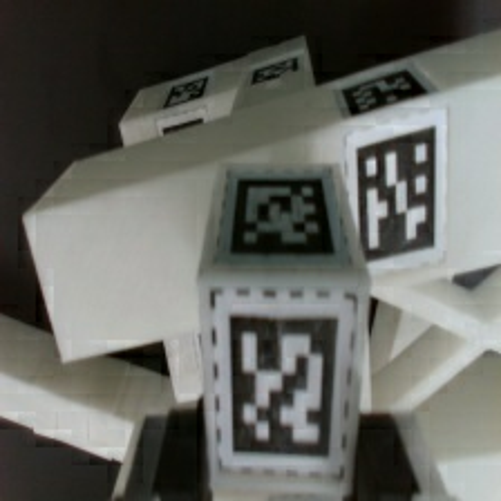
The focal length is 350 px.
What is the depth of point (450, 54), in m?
0.105
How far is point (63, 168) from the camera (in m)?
0.210
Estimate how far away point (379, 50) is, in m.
0.181
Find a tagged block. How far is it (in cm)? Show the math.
Location: (285, 287)
Opposite edges: (202, 329), (363, 329)
Size in pixels = 363 - 202 = 161 px
Actual size ~ 2.9 cm
Distance from the camera = focal length * actual size / size in pixels = 350 * 2.9 / 161 = 6.3 cm
